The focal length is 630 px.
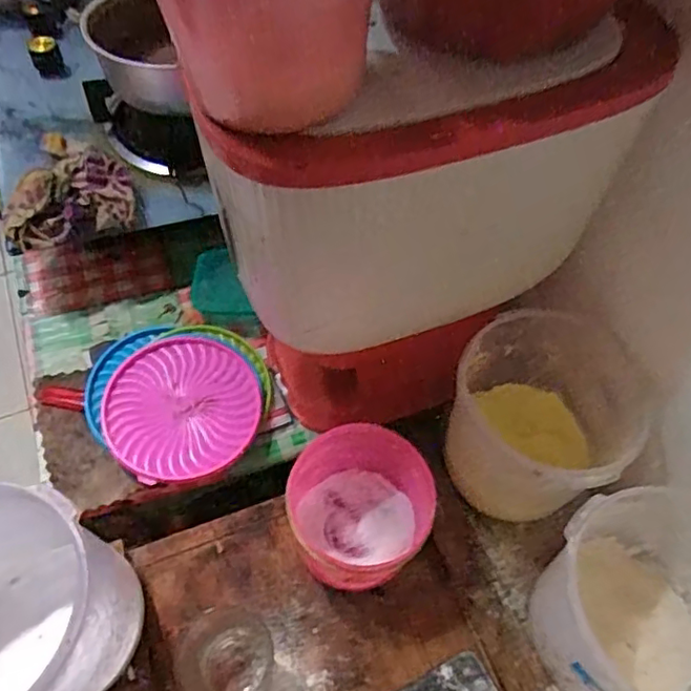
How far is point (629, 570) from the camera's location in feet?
1.917

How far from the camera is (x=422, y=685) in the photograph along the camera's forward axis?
518 millimetres

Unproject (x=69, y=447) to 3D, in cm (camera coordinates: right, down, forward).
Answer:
(-28.7, 10.7, 65.8)

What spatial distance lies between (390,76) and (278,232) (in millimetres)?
158

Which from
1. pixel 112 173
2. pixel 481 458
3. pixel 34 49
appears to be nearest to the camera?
pixel 481 458

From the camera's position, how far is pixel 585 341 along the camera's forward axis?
587mm

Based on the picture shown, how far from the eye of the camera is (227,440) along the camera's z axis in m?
0.650

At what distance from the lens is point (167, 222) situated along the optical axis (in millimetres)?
727

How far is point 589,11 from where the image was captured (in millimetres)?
392

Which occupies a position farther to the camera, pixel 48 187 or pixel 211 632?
pixel 48 187

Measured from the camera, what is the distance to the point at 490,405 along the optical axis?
0.661 m

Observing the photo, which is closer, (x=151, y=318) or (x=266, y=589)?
(x=266, y=589)

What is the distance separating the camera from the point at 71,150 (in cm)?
75.3

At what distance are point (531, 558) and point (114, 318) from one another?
530 mm

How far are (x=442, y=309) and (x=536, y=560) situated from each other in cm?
26.5

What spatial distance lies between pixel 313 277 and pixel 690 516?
372mm

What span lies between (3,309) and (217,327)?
1047 millimetres

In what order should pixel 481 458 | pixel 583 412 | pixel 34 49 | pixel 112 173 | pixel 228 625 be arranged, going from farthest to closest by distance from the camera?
pixel 34 49
pixel 112 173
pixel 583 412
pixel 228 625
pixel 481 458

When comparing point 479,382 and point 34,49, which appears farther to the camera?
point 34,49

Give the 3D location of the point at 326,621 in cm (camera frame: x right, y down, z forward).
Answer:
(-1.7, 24.8, 56.8)

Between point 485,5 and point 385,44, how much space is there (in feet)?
0.209

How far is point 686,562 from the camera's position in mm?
547

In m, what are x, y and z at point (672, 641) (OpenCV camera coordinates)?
(0.287, 0.259, 0.554)
